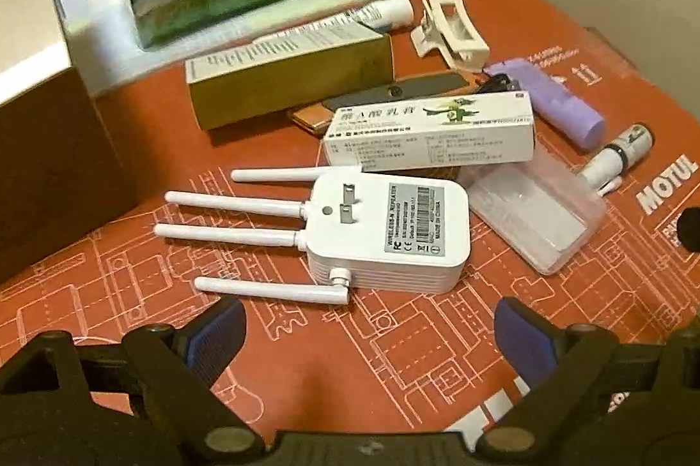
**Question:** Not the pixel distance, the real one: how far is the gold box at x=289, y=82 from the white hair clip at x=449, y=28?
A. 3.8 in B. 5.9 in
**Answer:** B

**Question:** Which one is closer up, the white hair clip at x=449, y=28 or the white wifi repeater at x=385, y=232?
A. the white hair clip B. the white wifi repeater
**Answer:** B

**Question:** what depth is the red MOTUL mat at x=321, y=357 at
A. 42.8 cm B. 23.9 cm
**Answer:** B

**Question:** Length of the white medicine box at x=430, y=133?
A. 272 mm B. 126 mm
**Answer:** B

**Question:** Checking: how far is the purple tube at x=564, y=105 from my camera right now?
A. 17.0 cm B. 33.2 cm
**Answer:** B

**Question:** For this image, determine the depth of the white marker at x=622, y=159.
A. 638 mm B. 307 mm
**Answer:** B

